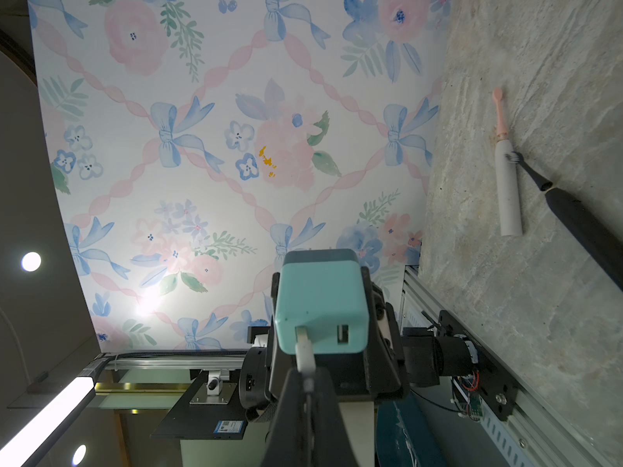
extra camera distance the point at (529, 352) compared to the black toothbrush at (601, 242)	4.0 inches
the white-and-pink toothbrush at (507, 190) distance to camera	14.8 inches
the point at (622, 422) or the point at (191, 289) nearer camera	The point at (622, 422)
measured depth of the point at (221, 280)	28.9 inches
